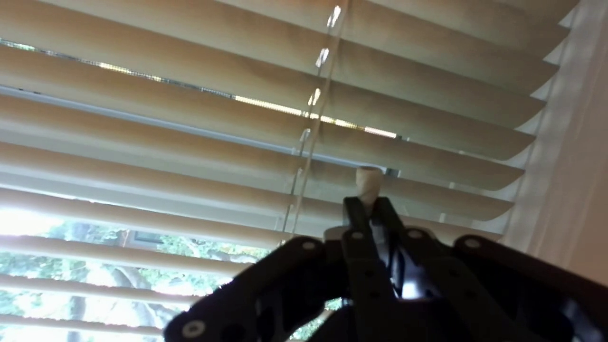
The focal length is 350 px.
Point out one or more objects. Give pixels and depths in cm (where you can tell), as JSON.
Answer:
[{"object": "small pale knob", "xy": [368, 182], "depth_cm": 17.5}, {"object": "window blind", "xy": [427, 109]}]

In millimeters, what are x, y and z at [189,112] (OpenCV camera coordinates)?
(-55, -29, 165)

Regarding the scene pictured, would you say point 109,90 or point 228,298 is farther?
point 109,90

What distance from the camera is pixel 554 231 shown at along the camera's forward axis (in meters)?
0.196

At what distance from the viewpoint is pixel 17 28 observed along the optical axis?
0.144m

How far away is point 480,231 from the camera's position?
0.207 meters

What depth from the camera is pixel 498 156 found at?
0.196m

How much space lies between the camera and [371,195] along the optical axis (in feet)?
0.565

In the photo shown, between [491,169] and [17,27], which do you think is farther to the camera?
[491,169]

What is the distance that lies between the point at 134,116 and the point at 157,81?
21 millimetres

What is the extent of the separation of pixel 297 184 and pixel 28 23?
0.437ft

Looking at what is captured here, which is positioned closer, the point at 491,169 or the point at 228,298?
the point at 228,298

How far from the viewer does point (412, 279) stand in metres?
0.114

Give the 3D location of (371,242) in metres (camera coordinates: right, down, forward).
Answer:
(0.023, 0.024, 0.123)

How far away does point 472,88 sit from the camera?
0.588 feet

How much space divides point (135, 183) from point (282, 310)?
0.105 m

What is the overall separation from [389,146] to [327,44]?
6.0cm

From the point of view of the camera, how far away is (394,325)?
0.076m
